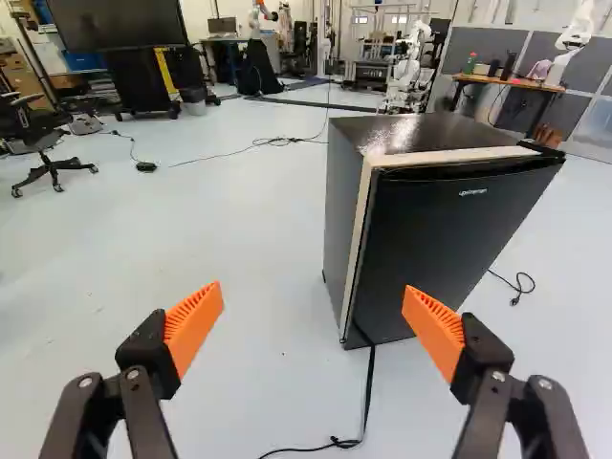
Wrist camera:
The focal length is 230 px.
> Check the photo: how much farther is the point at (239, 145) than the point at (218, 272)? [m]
1.48 metres.
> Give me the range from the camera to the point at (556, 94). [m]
2.31 metres.
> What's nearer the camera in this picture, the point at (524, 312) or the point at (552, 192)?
The point at (524, 312).
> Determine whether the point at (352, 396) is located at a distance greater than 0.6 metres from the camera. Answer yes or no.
Yes.
